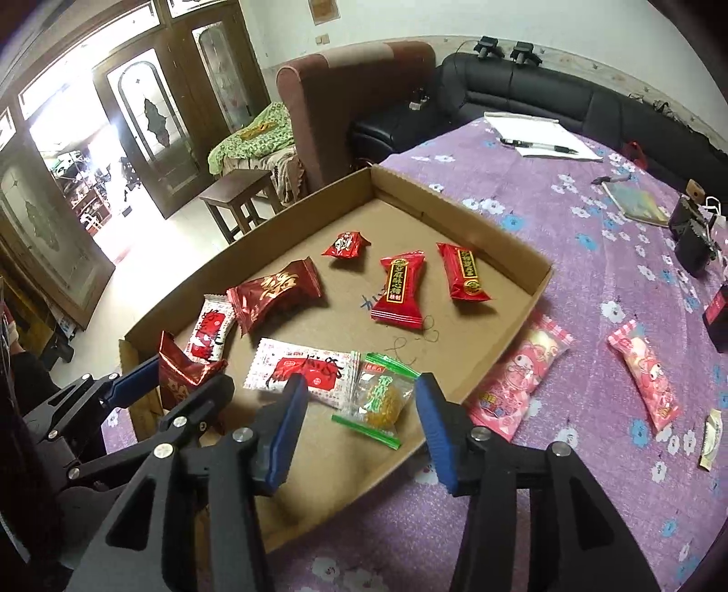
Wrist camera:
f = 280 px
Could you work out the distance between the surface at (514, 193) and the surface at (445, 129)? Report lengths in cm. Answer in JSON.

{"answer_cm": 120.4}

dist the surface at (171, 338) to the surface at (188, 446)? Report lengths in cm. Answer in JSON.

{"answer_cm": 8.7}

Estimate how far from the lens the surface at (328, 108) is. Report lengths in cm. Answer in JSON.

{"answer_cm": 100.9}

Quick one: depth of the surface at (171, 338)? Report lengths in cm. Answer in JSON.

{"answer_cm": 14.9}

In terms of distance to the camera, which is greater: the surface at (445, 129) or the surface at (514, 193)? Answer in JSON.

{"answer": "surface at (445, 129)"}

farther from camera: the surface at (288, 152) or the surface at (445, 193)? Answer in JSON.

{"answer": "surface at (288, 152)"}

